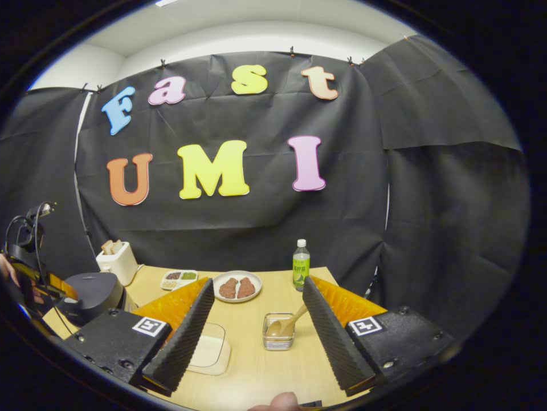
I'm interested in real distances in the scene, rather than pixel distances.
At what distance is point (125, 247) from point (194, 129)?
73.9 cm

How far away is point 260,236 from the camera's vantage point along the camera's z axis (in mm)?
888

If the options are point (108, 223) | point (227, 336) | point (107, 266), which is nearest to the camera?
point (227, 336)

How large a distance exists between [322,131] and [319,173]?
0.260 meters

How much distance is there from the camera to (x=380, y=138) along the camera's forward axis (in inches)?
33.97

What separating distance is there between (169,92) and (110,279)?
107.4cm

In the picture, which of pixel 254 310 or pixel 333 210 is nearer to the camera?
pixel 254 310

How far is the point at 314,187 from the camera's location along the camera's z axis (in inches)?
34.62

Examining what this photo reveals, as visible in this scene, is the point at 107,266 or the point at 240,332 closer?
the point at 240,332

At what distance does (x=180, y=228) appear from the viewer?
2.737 ft

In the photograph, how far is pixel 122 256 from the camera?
0.547m

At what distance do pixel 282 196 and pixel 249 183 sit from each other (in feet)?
0.563

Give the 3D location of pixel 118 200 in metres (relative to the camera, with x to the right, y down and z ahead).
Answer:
(-0.836, -0.040, 0.732)

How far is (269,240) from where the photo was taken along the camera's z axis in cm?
89.4

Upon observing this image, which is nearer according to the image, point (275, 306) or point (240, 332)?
point (240, 332)

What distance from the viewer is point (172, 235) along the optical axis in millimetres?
829

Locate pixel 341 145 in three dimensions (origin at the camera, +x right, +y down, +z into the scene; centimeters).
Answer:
(36.3, -35.3, 87.0)

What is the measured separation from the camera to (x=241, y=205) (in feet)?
2.845

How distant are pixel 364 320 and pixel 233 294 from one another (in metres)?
0.621

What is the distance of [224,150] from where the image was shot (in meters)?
0.838

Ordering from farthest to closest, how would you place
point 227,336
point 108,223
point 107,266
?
1. point 108,223
2. point 107,266
3. point 227,336

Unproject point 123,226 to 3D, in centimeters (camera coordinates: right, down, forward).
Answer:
(-82.4, 13.1, 75.3)

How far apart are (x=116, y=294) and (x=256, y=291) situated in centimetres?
47.0
